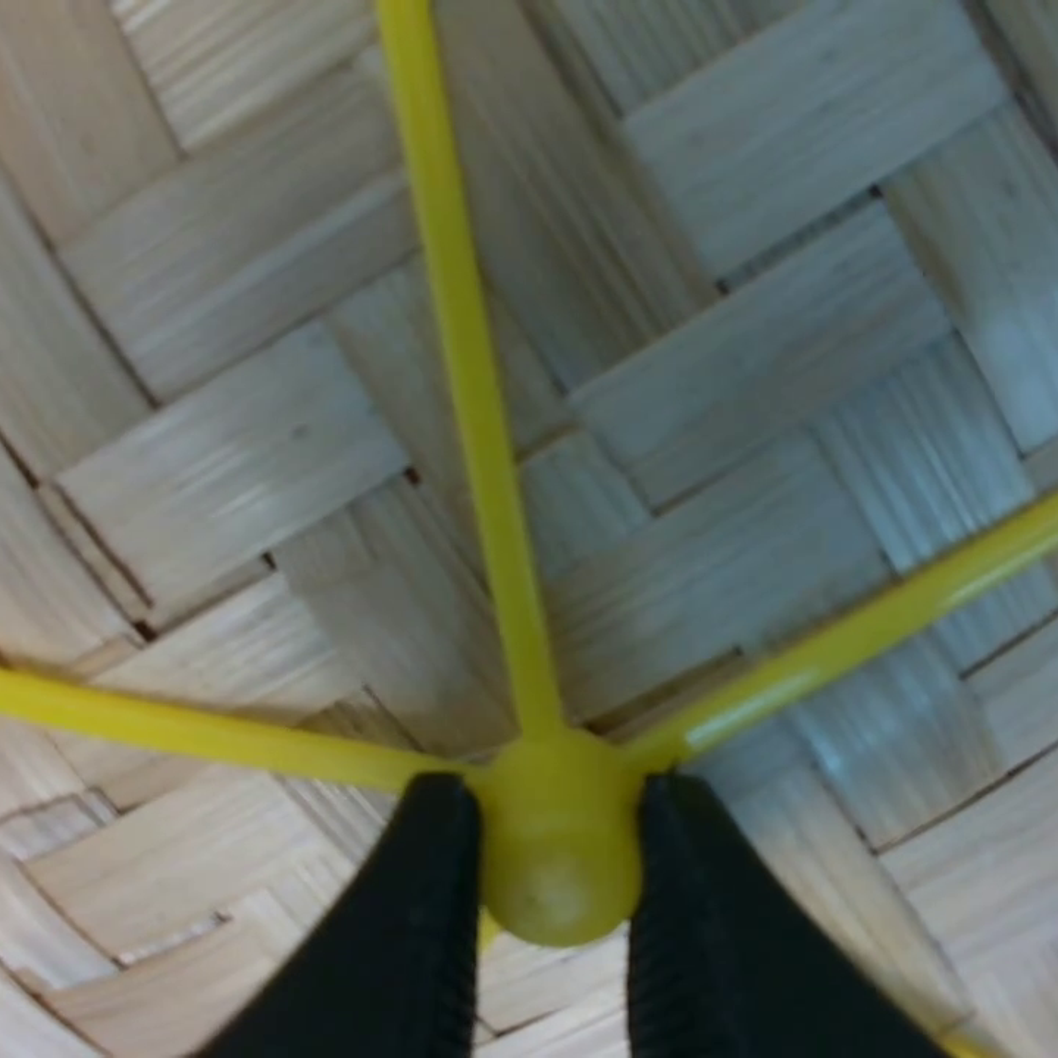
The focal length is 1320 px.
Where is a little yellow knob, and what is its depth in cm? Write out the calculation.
Position in the image: (559, 788)
Endpoints: (554, 735), (571, 945)
Span in the image = √((571 - 554)² + (945 - 735)²) = 211 px
Real span ≈ 1.8 cm
Distance = focal length · real span / span in the image = 1320 · 1.8 / 211 = 11.3 cm
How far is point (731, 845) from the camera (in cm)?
10.1
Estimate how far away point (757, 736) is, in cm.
12.3
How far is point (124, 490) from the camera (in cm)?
11.4
